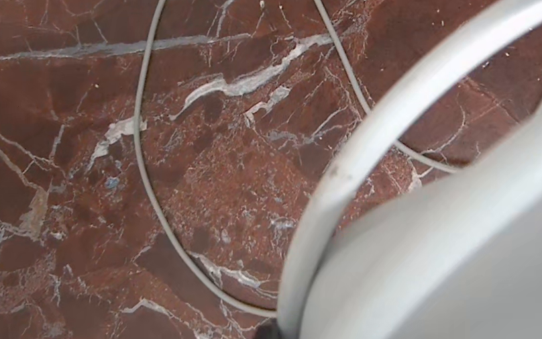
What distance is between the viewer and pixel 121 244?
1.098ft

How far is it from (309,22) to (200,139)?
104 mm

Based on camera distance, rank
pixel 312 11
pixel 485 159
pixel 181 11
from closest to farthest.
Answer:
pixel 485 159 → pixel 312 11 → pixel 181 11

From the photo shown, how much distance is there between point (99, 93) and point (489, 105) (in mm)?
263

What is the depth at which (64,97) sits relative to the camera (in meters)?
0.34

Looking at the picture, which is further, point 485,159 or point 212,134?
point 212,134

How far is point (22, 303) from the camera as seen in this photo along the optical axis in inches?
14.15

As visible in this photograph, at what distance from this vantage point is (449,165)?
273mm

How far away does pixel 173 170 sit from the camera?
1.047 feet

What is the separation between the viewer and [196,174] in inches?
12.42

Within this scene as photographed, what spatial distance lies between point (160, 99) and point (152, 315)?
0.457 feet

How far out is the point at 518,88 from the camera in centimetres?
25.9

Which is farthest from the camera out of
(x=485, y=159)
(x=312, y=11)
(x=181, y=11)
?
(x=181, y=11)

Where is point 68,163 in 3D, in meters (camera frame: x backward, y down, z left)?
(-0.339, -0.007, 0.146)

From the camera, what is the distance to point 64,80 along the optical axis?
1.094 ft

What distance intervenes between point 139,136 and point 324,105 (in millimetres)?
132

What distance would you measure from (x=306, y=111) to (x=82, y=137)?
164 mm

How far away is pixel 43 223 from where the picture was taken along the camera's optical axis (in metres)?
0.35

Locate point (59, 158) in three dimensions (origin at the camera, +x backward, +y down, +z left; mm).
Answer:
(-341, -10, 153)

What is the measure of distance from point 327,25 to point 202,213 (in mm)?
144

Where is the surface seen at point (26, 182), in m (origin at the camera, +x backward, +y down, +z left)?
(-0.349, 0.006, 0.179)

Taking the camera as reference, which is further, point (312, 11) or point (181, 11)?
point (181, 11)
